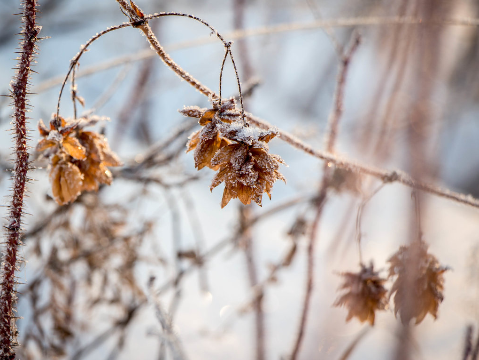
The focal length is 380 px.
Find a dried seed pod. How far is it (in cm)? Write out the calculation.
Pixel: (75, 158)
Edges: (58, 119), (91, 190)
Apparent span = sqrt((91 - 58)^2 + (190 - 119)^2) = 78 px
True span: about 2.9 cm
Depth = focal length * true span / apparent span = 380 * 2.9 / 78 = 14.1 cm
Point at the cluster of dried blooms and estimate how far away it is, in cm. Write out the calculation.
Pixel: (404, 288)
Edges: (333, 304), (447, 269)
Apparent span = sqrt((447 - 333)^2 + (304 - 269)^2) = 119 px
True span: about 4.7 cm
Depth = focal length * true span / apparent span = 380 * 4.7 / 119 = 15.0 cm
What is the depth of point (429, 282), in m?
0.150
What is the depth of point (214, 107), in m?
0.126
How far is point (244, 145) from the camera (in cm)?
12.1
